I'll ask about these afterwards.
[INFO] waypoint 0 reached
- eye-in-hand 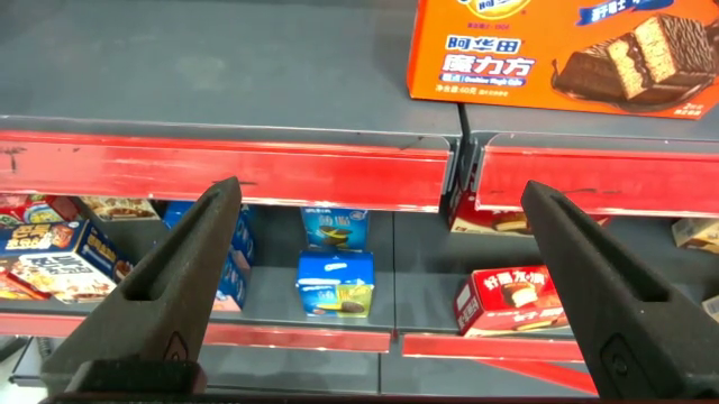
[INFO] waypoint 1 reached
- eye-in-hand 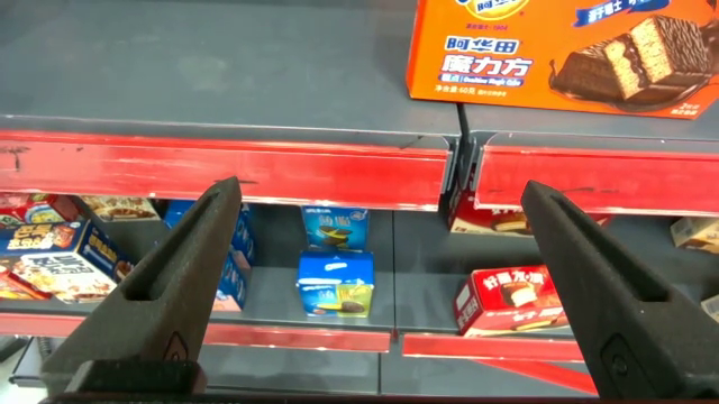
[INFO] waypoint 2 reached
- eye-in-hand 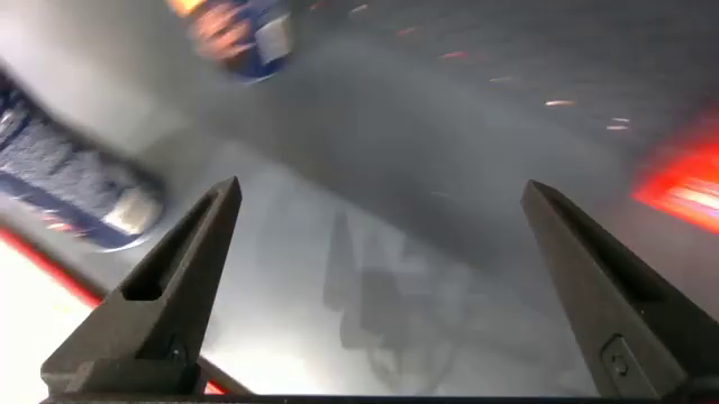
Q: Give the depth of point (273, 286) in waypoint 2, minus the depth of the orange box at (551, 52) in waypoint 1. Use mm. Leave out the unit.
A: 90
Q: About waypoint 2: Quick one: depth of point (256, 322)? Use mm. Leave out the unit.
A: 273
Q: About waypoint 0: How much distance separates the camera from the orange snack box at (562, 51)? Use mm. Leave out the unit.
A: 192
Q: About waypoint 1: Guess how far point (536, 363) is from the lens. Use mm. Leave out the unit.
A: 608
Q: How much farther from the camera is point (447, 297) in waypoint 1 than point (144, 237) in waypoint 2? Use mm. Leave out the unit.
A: 279
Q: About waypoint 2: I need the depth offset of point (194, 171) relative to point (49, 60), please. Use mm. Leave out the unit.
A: -64
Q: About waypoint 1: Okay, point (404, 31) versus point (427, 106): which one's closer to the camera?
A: point (427, 106)
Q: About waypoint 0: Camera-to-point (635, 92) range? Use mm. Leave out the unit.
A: 206
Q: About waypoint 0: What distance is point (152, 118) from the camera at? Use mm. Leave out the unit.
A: 216
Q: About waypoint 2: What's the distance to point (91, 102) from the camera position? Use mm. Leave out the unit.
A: 379
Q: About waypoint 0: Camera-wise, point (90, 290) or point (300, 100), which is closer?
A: point (300, 100)
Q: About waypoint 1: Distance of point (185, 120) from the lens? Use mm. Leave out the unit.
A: 217
